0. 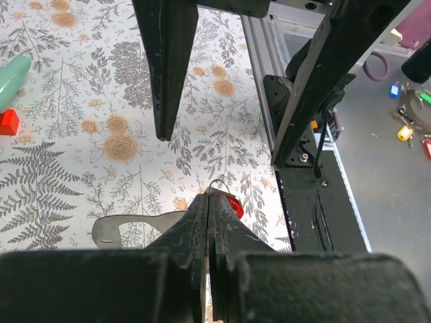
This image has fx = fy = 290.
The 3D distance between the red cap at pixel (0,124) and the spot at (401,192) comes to 627 mm.
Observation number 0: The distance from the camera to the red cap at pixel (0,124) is 363 mm.
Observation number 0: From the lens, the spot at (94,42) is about 498 mm away.
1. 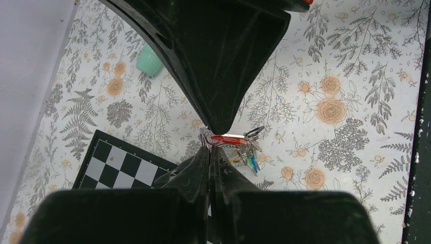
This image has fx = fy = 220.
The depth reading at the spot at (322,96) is 342 mm.
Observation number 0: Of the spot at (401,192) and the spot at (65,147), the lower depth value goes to the spot at (65,147).
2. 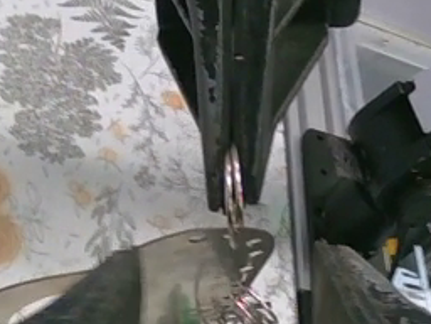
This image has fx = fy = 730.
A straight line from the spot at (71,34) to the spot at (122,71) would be 55 mm long.
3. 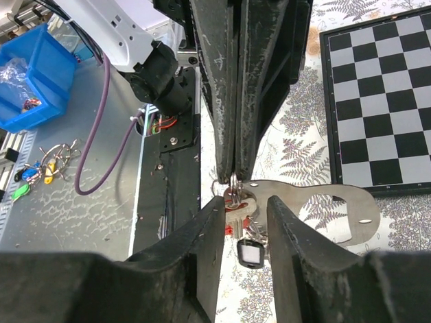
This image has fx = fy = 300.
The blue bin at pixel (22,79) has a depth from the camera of 740 mm.
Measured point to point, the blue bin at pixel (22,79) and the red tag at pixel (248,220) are 773 mm apart.
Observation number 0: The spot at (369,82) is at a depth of 654 mm.
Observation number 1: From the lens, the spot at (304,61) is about 359 mm away.
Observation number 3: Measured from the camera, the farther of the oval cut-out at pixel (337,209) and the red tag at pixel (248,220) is the oval cut-out.
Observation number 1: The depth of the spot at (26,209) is 467 mm.
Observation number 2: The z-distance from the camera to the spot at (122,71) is 633 mm.
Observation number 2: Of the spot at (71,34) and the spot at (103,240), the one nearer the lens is the spot at (103,240).
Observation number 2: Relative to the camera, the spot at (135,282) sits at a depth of 121 mm.
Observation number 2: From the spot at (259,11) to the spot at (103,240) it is 387 mm.
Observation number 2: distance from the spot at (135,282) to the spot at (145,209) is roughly 439 mm
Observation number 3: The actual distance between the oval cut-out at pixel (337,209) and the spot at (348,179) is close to 43 mm.
